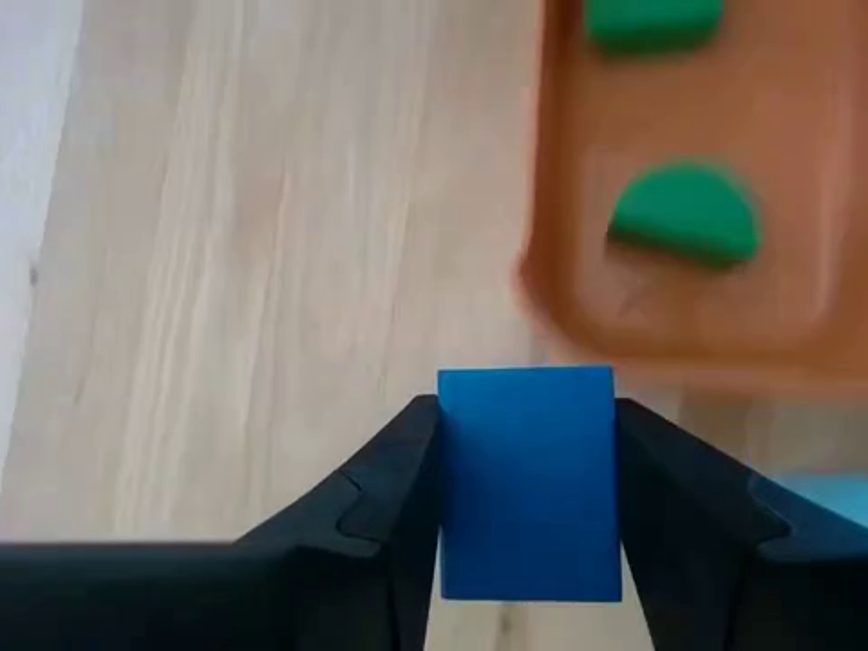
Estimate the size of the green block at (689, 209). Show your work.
Actual size ≈ 3.6 cm
Edges: (625, 191), (759, 229)
Apparent size = √((759 - 625)² + (229 - 191)²) = 139 px
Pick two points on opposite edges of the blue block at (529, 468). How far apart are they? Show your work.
Actual size ≈ 3.8 cm
Edges: (527, 370), (532, 599)
Apparent size = √((532 - 527)² + (599 - 370)²) = 229 px
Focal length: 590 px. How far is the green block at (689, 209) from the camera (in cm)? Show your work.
Distance = focal length × actual size / apparent size = 590 × 3.6 / 139 = 15.3 cm
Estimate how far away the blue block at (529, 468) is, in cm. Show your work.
Distance = focal length × actual size / apparent size = 590 × 3.8 / 229 = 9.8 cm
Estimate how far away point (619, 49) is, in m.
0.184
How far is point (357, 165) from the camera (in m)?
0.202
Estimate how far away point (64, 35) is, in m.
0.224
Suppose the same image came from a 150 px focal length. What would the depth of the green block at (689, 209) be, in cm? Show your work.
Distance = focal length × actual size / apparent size = 150 × 3.6 / 139 = 3.9 cm
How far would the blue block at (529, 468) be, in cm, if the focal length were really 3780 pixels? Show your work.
Distance = focal length × actual size / apparent size = 3780 × 3.8 / 229 = 62.7 cm
